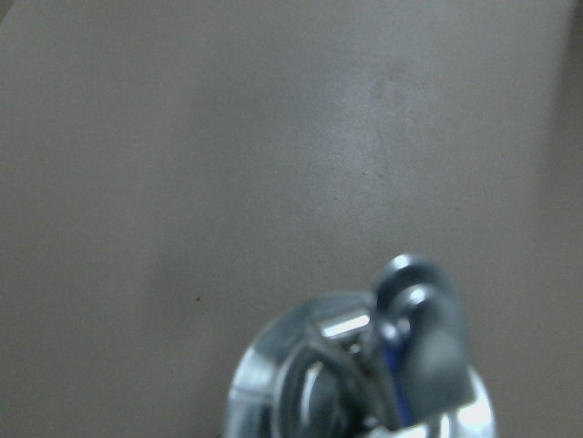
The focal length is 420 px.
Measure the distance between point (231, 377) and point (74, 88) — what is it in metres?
0.203

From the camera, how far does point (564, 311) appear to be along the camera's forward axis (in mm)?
262

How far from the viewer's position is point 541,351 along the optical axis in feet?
0.832

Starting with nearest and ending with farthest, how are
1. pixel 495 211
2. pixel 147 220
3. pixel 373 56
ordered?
1. pixel 147 220
2. pixel 495 211
3. pixel 373 56

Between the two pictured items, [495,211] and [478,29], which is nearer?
[495,211]

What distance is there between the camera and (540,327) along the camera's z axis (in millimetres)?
258

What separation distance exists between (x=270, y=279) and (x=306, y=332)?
37 millimetres

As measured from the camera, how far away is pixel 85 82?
0.270m

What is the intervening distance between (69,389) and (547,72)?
377mm

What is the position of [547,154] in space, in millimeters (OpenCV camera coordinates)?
(178, -44, 294)

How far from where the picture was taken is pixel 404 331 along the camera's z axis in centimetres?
24.5

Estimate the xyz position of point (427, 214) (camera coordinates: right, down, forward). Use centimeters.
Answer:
(8.7, -0.2, 27.1)

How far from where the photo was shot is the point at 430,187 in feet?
0.907

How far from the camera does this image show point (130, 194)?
25.3 cm

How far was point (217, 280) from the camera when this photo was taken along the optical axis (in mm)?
244

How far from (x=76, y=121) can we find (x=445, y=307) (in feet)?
0.834

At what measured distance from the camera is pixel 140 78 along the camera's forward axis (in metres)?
0.276

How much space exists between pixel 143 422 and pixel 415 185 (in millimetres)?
211

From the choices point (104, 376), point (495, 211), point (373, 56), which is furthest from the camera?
point (373, 56)

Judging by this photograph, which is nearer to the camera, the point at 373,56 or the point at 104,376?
the point at 104,376

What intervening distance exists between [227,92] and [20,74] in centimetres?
13.1

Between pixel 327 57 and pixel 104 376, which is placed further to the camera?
pixel 327 57

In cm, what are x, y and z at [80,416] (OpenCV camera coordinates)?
(-11.0, 10.3, 21.7)
